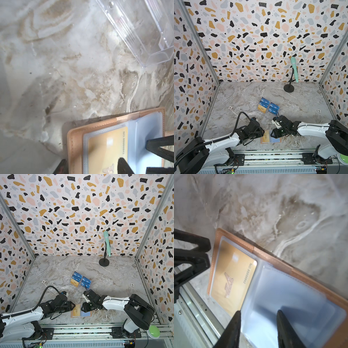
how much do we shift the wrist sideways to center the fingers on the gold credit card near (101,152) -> right by 0.4 inches
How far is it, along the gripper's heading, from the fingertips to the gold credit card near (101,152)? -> 0.9 inches
